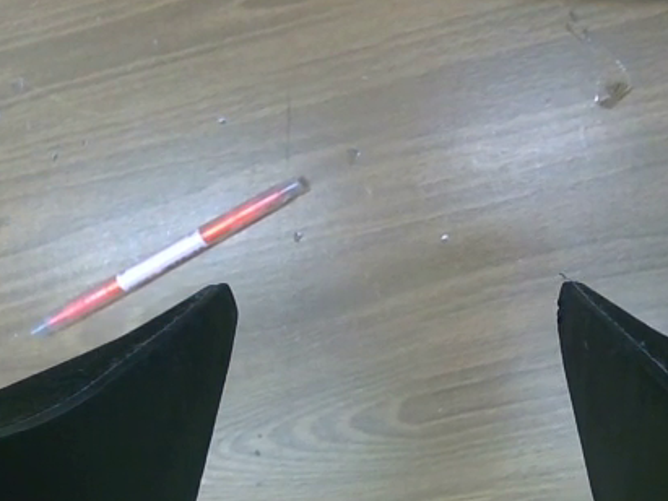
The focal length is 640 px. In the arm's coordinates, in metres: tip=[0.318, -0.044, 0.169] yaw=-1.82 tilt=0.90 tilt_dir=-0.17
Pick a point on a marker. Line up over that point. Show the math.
Marker: pixel (278, 196)
Spot straight below the gripper: (438, 265)
Error right in the picture ≈ -0.077 m
Error up in the picture ≈ 0.033 m
Picture right, in the arm's axes = (cos(yaw), sin(yaw)) = (cos(-1.82), sin(-1.82)) = (-0.247, -0.969)
Picture up, in the arm's axes = (-sin(yaw), cos(yaw)) = (0.969, -0.247)
Move = error right * picture right + error up * picture up = -0.077 * (-0.247, -0.969) + 0.033 * (0.969, -0.247) = (0.051, 0.066) m
New position = tip + move = (0.318, -0.044) + (0.051, 0.066) = (0.369, 0.022) m
Length of the move = sqrt(0.051^2 + 0.066^2) = 0.083 m
Already lined up (within 0.02 m)? 0.083 >= 0.02, so no
